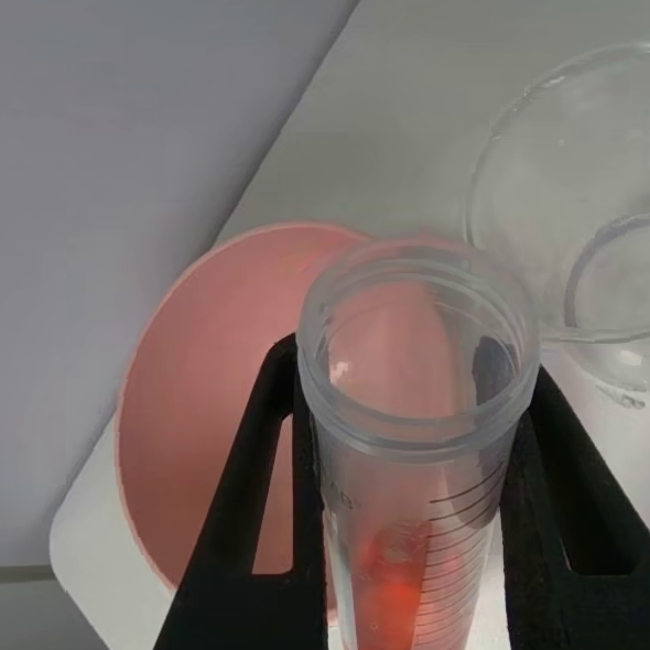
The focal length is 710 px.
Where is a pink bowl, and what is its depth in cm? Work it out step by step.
Location: (228, 312)
Edges: (128, 517), (288, 224)
Span in pixels = sqrt((288 - 128)^2 + (517 - 224)^2) = 334 px
True span ≈ 13.1 cm
Depth = focal length * true span / span in pixels = 710 * 13.1 / 334 = 27.8 cm
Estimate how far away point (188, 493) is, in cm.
30.3
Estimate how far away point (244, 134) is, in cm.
36.1
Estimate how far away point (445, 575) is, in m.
0.122
